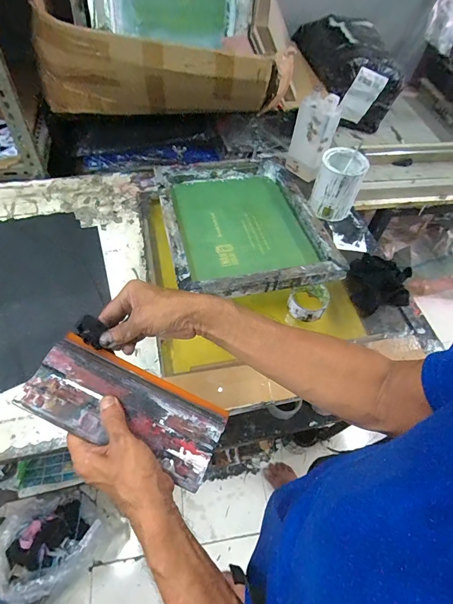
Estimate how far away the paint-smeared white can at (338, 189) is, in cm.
87.4
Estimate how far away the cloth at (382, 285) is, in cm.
75.4
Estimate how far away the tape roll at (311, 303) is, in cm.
73.1
